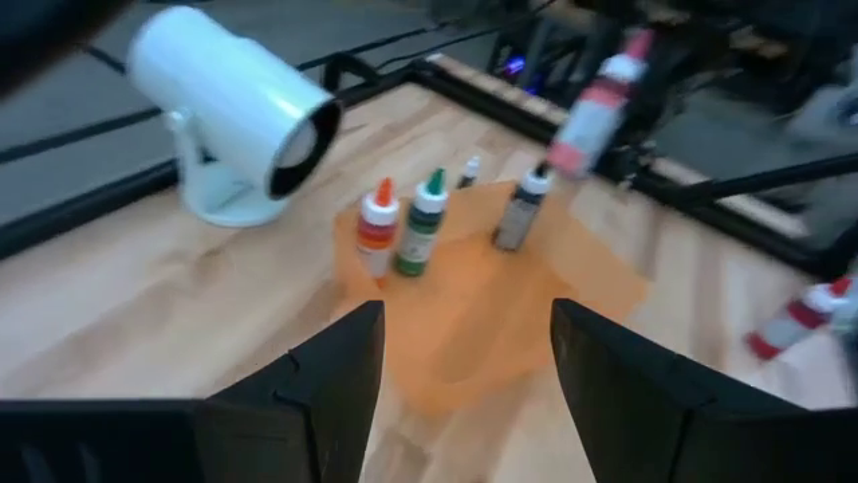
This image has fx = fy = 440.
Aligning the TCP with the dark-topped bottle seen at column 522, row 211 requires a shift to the right.
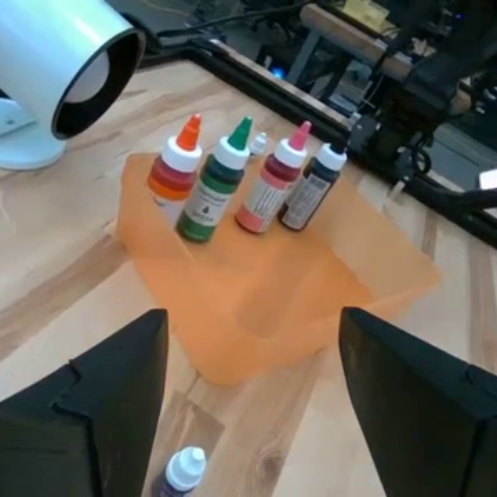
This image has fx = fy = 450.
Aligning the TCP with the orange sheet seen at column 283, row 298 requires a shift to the right.
